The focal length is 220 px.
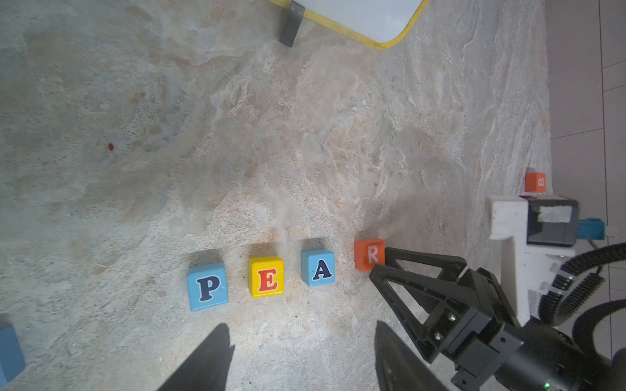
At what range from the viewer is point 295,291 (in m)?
0.22

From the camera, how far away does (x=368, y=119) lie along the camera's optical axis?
24.6 centimetres

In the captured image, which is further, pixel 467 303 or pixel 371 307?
pixel 371 307

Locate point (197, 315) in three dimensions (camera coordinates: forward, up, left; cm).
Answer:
(18.3, -8.8, 9.1)

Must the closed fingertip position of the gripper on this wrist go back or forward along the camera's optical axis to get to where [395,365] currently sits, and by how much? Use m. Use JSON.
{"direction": "back", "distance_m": 0.023}

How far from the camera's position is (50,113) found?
14.8 centimetres

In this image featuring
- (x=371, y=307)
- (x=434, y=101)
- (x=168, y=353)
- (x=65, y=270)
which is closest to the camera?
(x=65, y=270)

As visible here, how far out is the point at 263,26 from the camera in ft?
0.66

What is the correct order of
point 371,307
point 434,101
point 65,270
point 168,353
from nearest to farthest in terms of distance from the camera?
point 65,270
point 168,353
point 371,307
point 434,101

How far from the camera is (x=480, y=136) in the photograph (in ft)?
1.05

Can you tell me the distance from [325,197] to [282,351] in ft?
0.48

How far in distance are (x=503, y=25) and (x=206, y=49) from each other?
1.443 ft

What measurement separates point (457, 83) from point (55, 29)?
40.9cm

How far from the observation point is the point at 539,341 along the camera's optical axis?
6.50 inches

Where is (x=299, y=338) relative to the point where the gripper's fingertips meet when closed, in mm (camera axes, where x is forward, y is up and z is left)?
(123, -75, 6)

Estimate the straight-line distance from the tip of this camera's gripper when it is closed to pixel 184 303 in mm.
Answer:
134

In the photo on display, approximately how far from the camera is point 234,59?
0.19m

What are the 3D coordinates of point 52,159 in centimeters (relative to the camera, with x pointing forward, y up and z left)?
(14.9, 2.9, 17.2)

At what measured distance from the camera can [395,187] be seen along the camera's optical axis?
26.2cm

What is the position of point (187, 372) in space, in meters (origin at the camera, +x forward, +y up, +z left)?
(0.066, -0.048, 0.036)

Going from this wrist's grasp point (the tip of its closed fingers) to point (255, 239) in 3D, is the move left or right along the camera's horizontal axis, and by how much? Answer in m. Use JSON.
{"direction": "left", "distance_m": 0.046}

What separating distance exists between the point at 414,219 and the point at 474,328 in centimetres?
13.3

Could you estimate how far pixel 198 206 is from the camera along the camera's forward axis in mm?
183

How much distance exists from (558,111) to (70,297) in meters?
0.71

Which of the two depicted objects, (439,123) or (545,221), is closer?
(545,221)

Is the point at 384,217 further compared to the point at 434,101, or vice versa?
the point at 434,101

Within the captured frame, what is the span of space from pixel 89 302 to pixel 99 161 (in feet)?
0.31
